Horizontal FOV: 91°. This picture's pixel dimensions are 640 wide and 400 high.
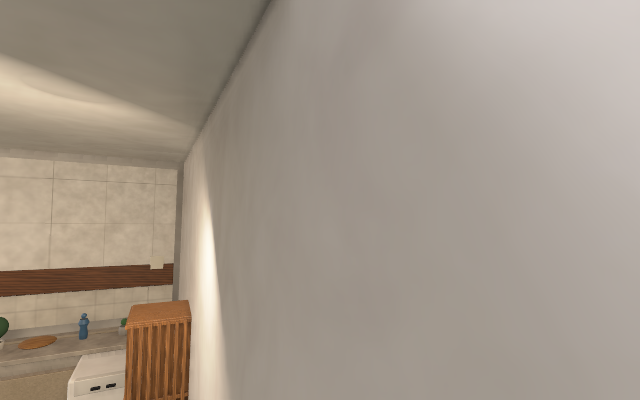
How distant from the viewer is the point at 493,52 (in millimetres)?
215

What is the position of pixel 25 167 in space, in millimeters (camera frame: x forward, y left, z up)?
(3392, 3173, 350)

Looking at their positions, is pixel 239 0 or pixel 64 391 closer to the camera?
pixel 239 0

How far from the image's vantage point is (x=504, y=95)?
20.7 centimetres

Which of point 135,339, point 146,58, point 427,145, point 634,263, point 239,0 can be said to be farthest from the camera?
point 135,339

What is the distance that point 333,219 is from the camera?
0.411 m

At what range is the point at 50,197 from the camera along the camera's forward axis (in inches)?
137.29

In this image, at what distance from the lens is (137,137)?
8.149ft

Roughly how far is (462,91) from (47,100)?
6.635ft

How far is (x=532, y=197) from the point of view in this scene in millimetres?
189

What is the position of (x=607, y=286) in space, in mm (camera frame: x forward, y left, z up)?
(155, -142, -43)

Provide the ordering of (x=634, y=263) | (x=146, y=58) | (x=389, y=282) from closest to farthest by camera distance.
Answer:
(x=634, y=263)
(x=389, y=282)
(x=146, y=58)

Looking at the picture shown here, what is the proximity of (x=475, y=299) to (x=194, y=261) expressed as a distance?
227.9 centimetres

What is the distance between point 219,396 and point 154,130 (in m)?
1.782

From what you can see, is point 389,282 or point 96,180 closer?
point 389,282

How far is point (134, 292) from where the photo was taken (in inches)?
152.32

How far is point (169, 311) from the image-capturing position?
234.1 centimetres

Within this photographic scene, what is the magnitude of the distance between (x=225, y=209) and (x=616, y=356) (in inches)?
44.03

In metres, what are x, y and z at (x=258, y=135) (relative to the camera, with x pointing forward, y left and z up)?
(0.770, 0.150, 0.158)

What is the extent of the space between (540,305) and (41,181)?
4.570m

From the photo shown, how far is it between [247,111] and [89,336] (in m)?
3.663

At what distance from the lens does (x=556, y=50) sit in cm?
18.0
